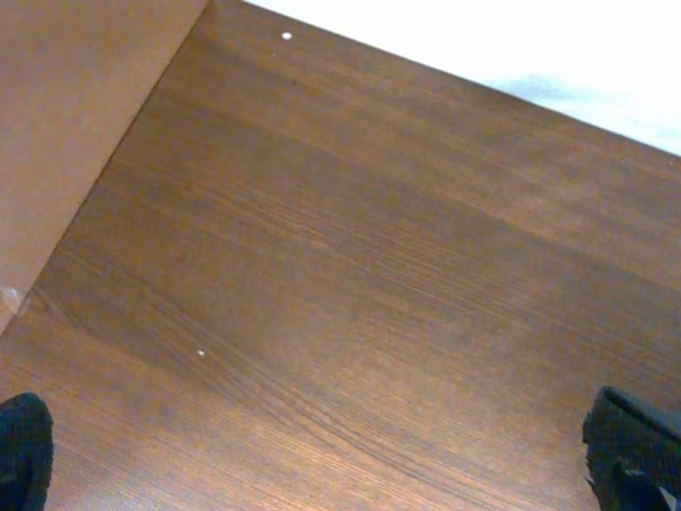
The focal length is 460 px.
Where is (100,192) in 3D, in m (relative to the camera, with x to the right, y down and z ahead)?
(-0.259, -0.068, 0.501)

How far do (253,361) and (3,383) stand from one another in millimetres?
244

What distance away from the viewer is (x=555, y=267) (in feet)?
1.523

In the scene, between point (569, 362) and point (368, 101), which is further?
point (368, 101)

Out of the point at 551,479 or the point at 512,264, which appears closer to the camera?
the point at 551,479

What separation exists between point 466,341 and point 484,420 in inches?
2.94

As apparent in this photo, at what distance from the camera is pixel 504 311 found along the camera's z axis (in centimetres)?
45.4

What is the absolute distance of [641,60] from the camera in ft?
1.354

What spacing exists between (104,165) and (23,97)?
0.133 meters

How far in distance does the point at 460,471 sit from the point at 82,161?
1.567 ft

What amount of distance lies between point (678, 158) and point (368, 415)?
436 millimetres

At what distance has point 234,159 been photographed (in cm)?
50.7

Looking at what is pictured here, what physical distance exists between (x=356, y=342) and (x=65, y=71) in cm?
36.0

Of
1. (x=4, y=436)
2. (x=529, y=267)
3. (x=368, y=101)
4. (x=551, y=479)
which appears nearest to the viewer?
(x=4, y=436)

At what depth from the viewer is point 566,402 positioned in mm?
428

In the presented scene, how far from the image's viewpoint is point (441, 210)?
484 millimetres

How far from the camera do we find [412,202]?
19.23 inches

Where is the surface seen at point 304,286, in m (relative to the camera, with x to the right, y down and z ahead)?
(-0.036, 0.031, 0.467)

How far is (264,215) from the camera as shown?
1.603 ft

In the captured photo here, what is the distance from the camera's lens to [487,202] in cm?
48.6

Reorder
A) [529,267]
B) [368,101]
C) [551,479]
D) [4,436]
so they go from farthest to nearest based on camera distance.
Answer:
[368,101] → [529,267] → [551,479] → [4,436]

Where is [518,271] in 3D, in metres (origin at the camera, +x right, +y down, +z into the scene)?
(0.181, 0.017, 0.464)

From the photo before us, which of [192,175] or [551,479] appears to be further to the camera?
[192,175]
